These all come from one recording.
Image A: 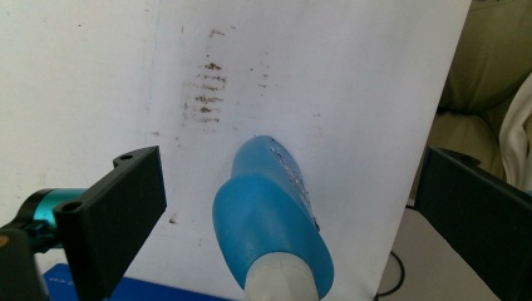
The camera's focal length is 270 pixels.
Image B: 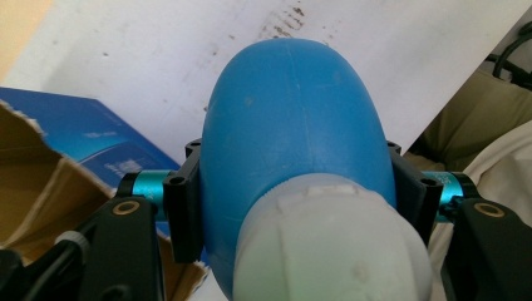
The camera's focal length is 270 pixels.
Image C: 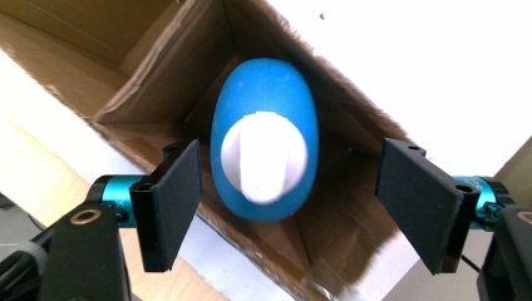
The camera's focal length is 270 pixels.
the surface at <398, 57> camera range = 28.8 cm
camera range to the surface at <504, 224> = 6.3 cm
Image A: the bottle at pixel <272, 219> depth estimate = 13.6 cm
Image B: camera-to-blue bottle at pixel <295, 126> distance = 8.0 cm
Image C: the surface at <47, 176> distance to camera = 31.5 cm
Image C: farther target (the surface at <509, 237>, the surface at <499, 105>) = the surface at <499, 105>
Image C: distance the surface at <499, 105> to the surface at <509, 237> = 31.0 cm
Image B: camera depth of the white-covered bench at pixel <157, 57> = 36.8 cm
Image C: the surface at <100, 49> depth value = 24.4 cm
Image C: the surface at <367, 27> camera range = 28.6 cm
